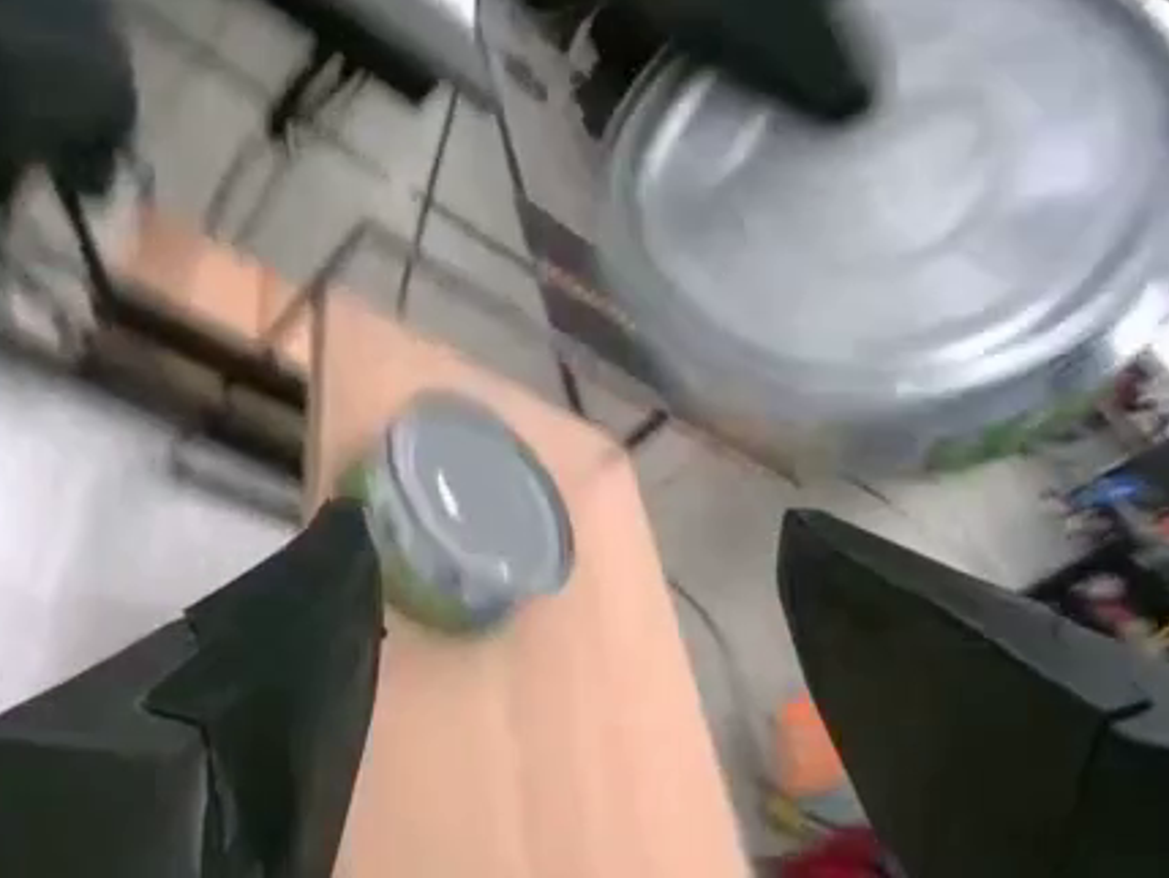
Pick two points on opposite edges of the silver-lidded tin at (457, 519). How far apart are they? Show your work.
Physical size ≈ 7.4 cm
Edge pixels: (404, 412), (506, 617)
Size in pixels = √((506 − 404)² + (617 − 412)²) = 229 px
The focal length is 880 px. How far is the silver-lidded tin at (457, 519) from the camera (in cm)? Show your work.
Depth = focal length × physical size ÷ size in pixels = 880 × 7.4 ÷ 229 = 28.4 cm
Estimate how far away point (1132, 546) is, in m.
2.499
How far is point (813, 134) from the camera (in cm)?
14.8
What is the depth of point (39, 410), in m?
0.432
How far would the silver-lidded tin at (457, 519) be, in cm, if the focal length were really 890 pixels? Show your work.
Depth = focal length × physical size ÷ size in pixels = 890 × 7.4 ÷ 229 = 28.8 cm
